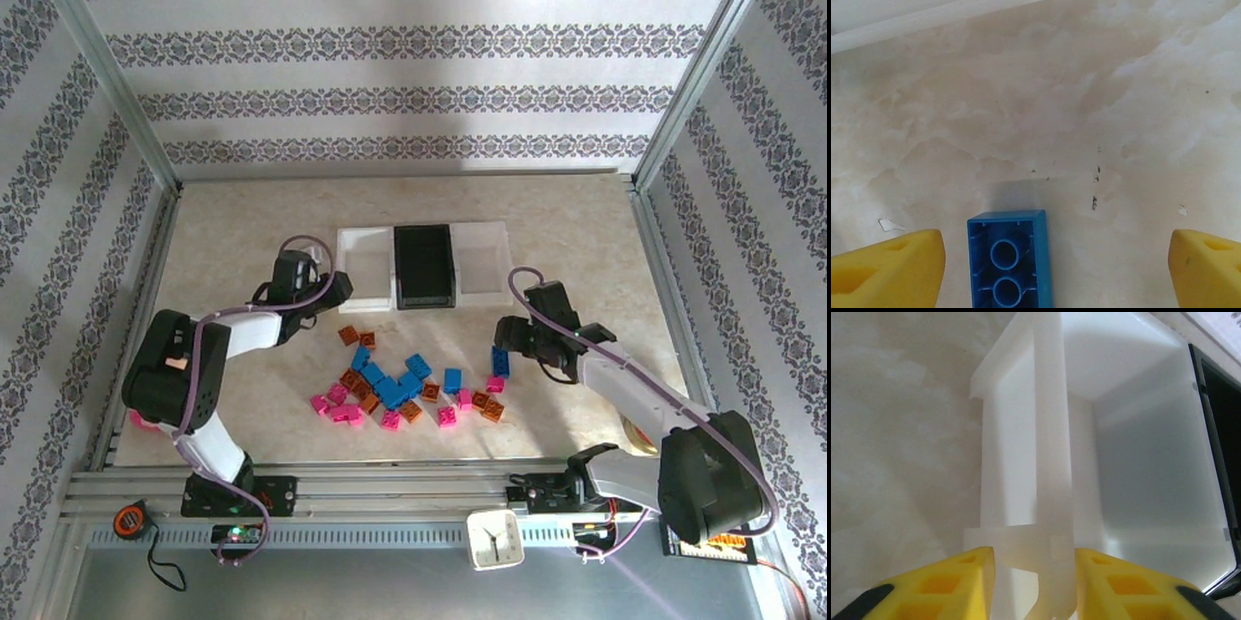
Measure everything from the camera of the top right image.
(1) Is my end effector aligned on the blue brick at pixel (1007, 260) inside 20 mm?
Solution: nope
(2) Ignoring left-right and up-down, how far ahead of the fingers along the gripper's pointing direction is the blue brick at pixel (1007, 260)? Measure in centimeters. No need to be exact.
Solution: 3
